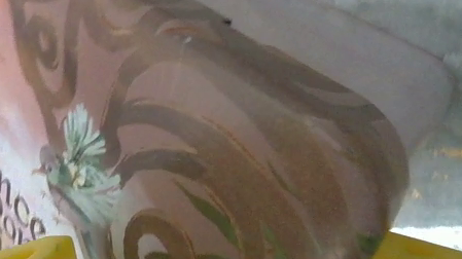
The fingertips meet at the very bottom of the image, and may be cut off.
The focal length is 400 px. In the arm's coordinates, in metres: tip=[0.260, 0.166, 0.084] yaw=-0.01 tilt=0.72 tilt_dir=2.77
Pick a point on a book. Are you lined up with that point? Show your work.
Book: pixel (189, 142)
Where the gripper would land if it went straight down: (216, 252)
Gap right in the image ≈ -0.001 m
Gap up in the image ≈ 0.029 m
Image right, in the arm's axes = (cos(yaw), sin(yaw)) = (cos(-0.01), sin(-0.01)) = (1.000, -0.010)
Image up, in the arm's axes = (-sin(yaw), cos(yaw)) = (0.010, 1.000)
Move = gap right · image right + gap up · image up = -0.001 · (1.000, -0.010) + 0.029 · (0.010, 1.000) = (-0.001, 0.029) m
New position = tip + move = (0.260, 0.166) + (-0.001, 0.029) = (0.259, 0.195) m
Length of the move = √((-0.001)² + 0.029²) = 0.029 m
Lined up (within 0.02 m)? 0.029 ≥ 0.02, so no
